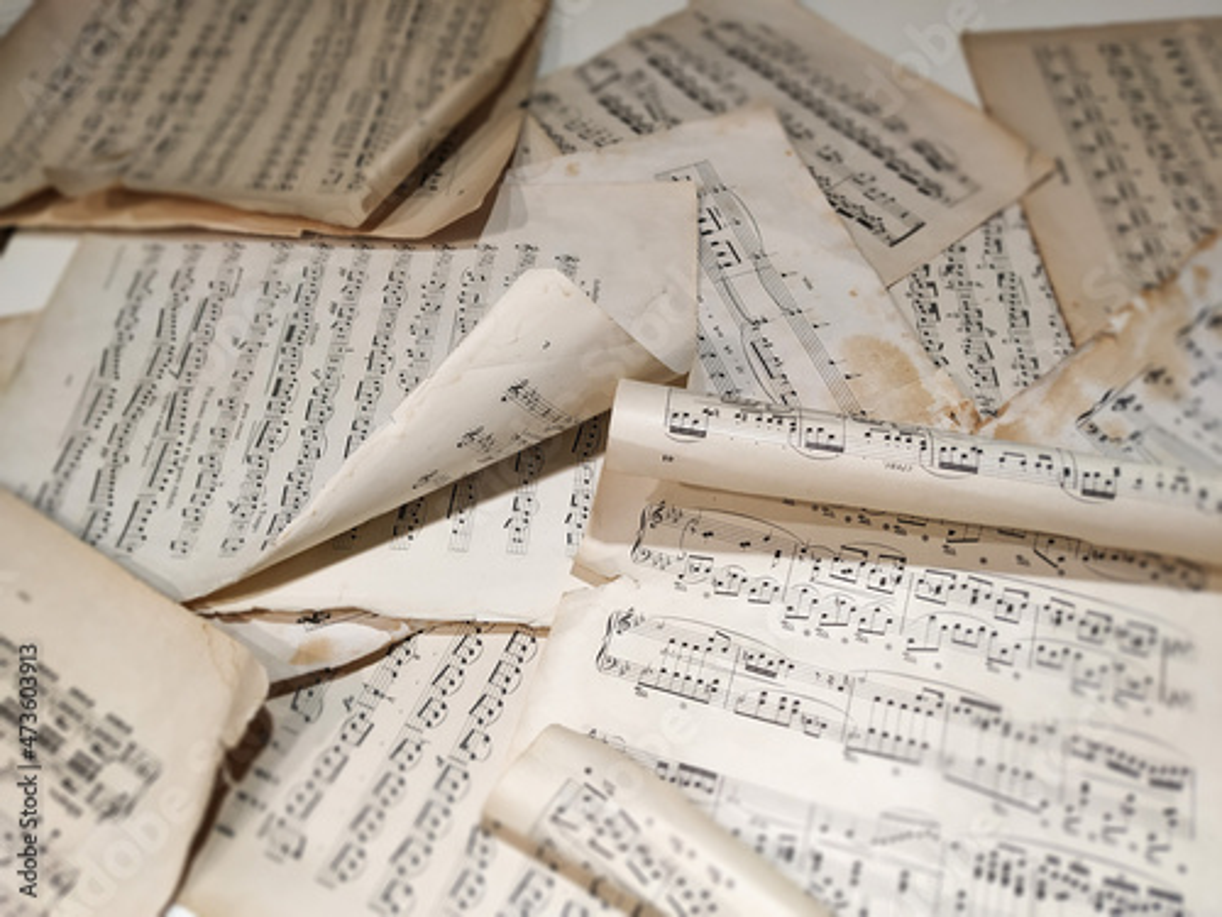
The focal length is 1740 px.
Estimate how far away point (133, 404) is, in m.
0.605
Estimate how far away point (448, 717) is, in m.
0.534
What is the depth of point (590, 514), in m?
0.555
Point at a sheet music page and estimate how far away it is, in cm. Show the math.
Pixel: (780, 275)
Edges: (648, 138), (951, 426)
Apparent size = √((951 - 648)² + (426 - 138)²) = 418 px
Physical size ≈ 14.5 cm
Distance from the camera = focal length × physical size / apparent size = 1740 × 14.5 / 418 = 60.4 cm
